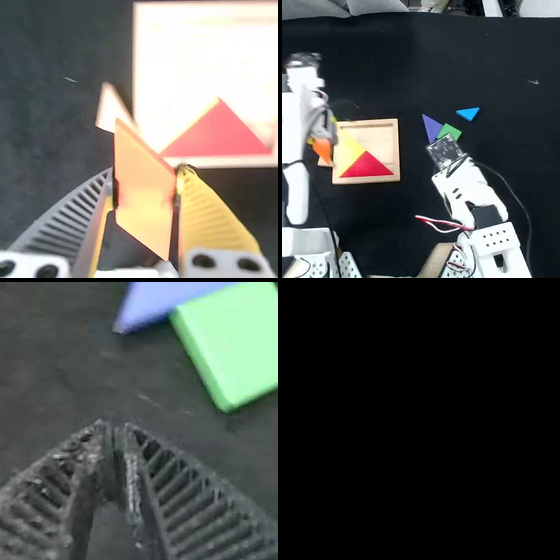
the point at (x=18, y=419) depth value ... 157 mm
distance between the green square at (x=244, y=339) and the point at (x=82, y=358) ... 51 mm
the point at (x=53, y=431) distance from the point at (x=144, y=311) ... 46 mm
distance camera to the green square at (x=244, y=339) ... 169 mm
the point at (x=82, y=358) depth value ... 165 mm
